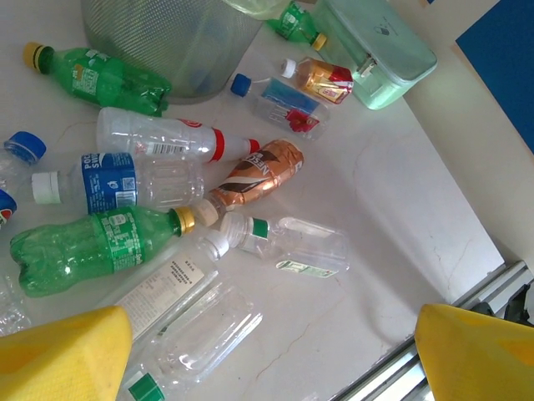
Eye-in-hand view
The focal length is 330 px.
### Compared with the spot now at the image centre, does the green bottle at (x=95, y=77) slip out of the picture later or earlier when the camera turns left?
Later.

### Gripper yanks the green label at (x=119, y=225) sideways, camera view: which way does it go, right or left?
Right.

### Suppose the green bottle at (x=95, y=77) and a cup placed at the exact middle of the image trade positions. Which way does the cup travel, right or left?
Left.

